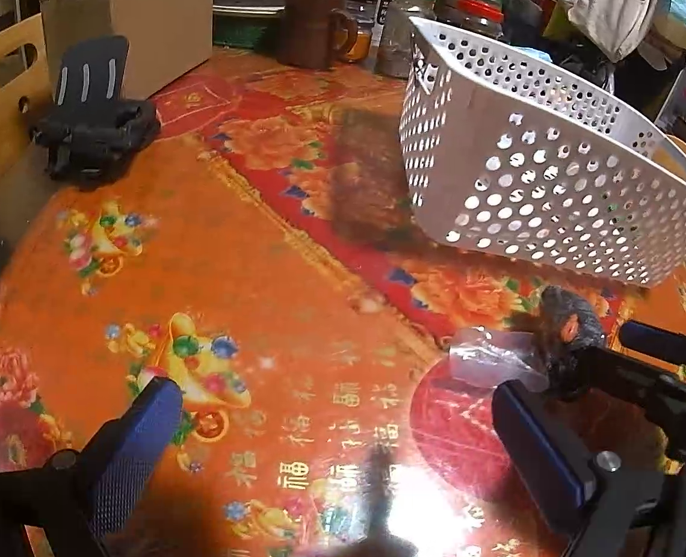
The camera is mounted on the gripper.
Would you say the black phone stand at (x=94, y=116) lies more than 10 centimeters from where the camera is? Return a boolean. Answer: true
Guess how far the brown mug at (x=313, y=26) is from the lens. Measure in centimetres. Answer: 40.8 centimeters
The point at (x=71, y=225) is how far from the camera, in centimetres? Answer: 20.8 centimeters
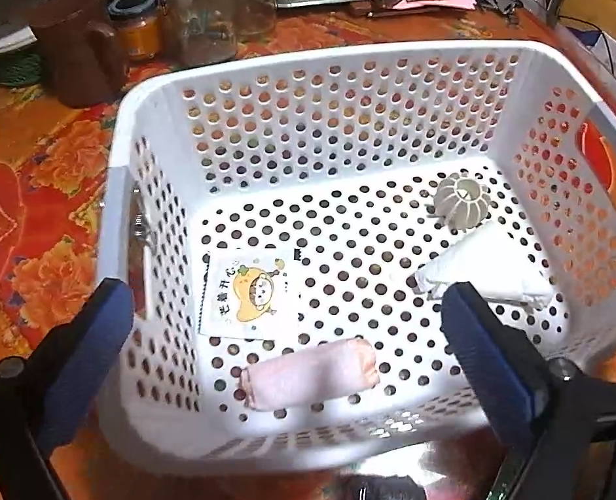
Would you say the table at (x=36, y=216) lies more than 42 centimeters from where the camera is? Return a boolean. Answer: false
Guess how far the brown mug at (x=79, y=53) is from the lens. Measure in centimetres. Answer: 31.5 centimeters
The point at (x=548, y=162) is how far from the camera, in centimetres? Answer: 27.2 centimeters
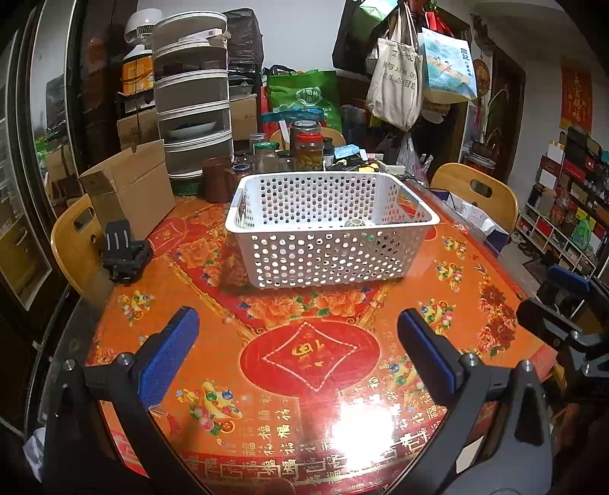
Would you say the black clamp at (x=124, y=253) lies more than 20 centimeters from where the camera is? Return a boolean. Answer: true
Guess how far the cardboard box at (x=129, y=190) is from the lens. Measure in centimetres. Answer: 40.5 centimeters
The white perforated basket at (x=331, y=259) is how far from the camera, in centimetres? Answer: 31.6 centimeters
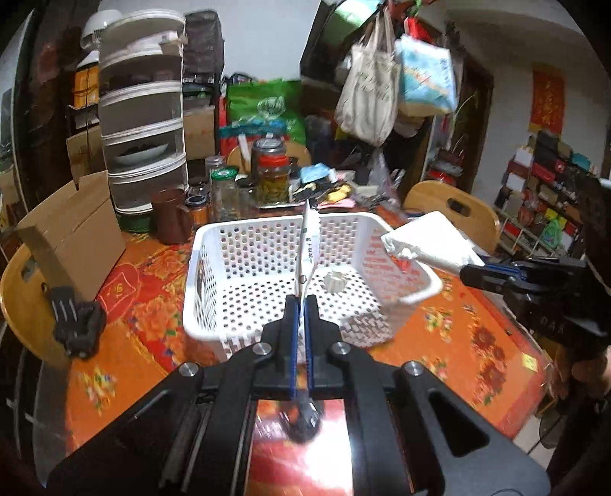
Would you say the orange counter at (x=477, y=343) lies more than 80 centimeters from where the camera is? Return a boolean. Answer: false
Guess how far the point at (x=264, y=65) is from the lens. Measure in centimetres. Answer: 108.0 centimeters
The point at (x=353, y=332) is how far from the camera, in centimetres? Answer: 25.2 centimeters
